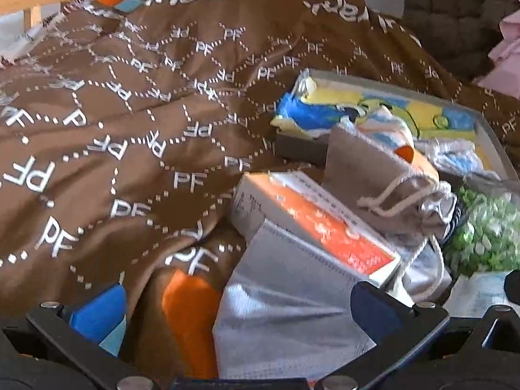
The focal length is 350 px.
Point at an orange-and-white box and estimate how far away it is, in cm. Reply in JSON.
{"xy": [323, 229], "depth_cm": 24.5}
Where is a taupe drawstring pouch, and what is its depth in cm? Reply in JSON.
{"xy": [374, 173], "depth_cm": 29.3}
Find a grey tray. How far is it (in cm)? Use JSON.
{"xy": [491, 140], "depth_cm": 46.9}
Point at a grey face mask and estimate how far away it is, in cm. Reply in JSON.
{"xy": [281, 313], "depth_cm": 18.0}
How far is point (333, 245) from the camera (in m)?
0.231
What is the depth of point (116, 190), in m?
0.292
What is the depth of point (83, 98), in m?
0.330
